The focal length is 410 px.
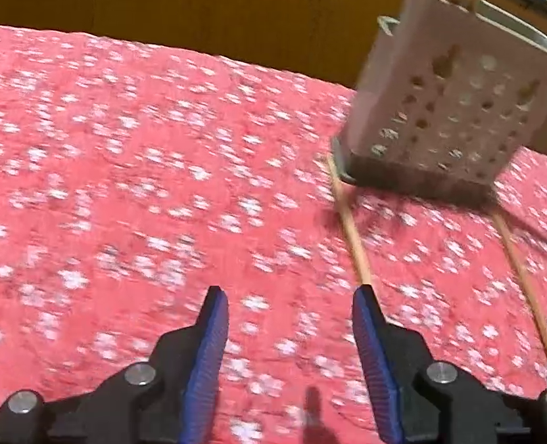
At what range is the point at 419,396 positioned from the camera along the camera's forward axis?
7.7 centimetres

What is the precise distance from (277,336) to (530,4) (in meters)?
1.61

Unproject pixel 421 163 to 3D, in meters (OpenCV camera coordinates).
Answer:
(0.105, -0.041, 0.271)

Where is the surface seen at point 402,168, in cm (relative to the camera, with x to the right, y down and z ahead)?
(9.1, -3.7, 27.4)

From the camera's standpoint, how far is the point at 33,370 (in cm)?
14.4

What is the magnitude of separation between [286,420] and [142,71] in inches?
11.23

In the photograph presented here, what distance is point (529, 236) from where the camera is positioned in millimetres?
296

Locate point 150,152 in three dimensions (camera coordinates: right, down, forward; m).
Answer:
(-0.081, -0.045, 0.252)

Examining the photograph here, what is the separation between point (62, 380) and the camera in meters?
0.14

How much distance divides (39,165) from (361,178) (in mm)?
218

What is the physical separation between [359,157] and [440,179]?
0.223 ft

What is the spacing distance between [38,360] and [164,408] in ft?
0.36

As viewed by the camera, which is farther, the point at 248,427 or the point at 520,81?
the point at 520,81

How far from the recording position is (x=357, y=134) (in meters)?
0.26

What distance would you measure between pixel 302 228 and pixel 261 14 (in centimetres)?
120.9

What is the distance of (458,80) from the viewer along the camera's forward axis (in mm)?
215

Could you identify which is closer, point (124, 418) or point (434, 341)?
point (124, 418)

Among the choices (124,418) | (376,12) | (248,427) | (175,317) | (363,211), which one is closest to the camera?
(124,418)

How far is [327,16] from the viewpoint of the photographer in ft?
4.04

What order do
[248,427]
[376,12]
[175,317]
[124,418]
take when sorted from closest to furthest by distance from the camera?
[124,418], [248,427], [175,317], [376,12]

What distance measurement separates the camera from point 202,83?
32.1 cm

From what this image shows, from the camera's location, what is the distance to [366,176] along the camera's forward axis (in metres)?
0.28

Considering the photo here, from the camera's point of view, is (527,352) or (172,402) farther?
(527,352)
